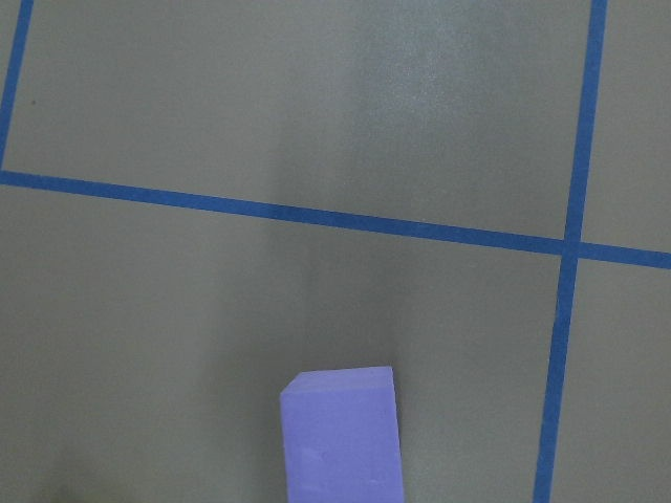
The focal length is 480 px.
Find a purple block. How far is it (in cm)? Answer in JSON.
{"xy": [344, 432], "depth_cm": 25.2}
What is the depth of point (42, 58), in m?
0.348
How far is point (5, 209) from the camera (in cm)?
34.4
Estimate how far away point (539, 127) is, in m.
0.310
